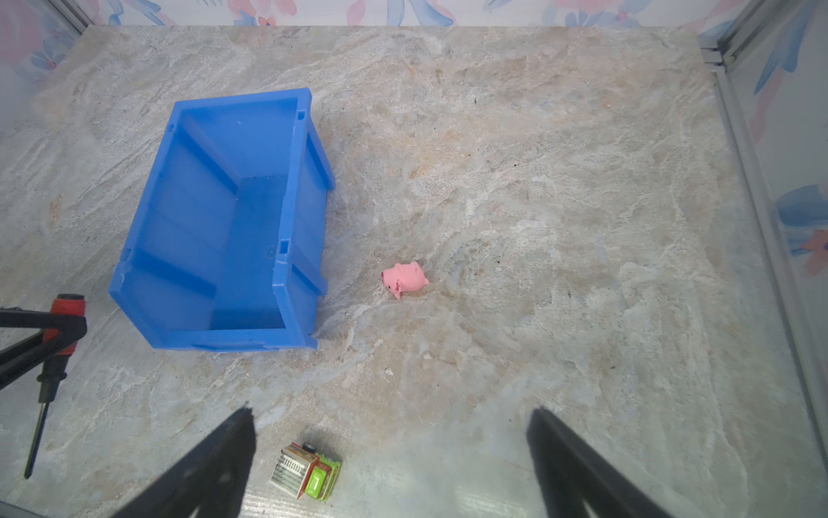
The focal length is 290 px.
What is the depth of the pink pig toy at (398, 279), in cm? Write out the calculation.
True size ≈ 4.1 cm
Opposite edges: (385, 286), (421, 269)
Apparent size = √((421 - 385)² + (286 - 269)²) = 40 px
Depth = focal length · true size / apparent size = 290 · 4.1 / 40 = 29.7 cm
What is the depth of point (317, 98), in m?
0.46
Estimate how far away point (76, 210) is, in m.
0.42
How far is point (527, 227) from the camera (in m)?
0.34
